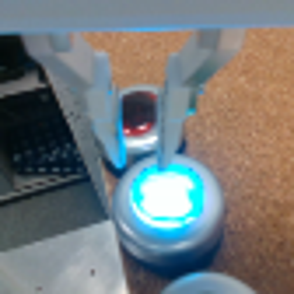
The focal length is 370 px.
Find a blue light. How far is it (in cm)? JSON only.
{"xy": [173, 197], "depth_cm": 20.7}
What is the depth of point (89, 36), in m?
0.403
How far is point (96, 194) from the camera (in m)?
1.845
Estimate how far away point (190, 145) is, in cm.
28.7
